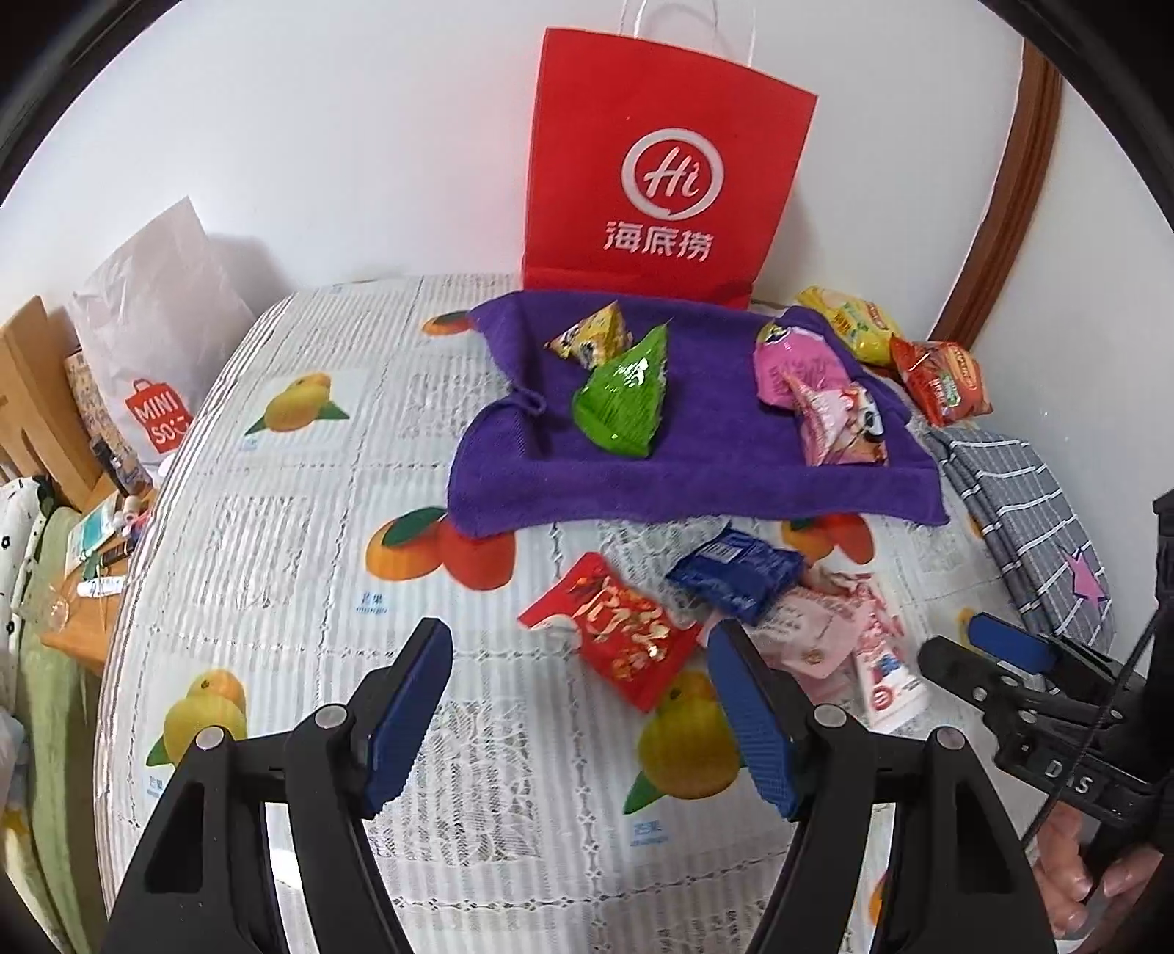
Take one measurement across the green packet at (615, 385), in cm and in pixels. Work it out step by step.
True size ≈ 4.8 cm
Opposite edges: (588, 381), (663, 393)
Apparent size = √((663 − 588)² + (393 − 381)²) = 76 px
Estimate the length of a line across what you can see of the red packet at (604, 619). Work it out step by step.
True size ≈ 7.4 cm
Opposite edges: (556, 584), (677, 672)
Apparent size = √((677 − 556)² + (672 − 584)²) = 150 px
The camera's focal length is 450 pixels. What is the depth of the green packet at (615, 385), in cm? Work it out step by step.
Distance from the camera = focal length × true size ÷ apparent size = 450 × 4.8 ÷ 76 = 28.4 cm
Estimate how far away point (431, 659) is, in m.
0.10
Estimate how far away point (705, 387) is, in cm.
34.4
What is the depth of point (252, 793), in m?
0.06
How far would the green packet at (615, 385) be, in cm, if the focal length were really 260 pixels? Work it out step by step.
Distance from the camera = focal length × true size ÷ apparent size = 260 × 4.8 ÷ 76 = 16.4 cm
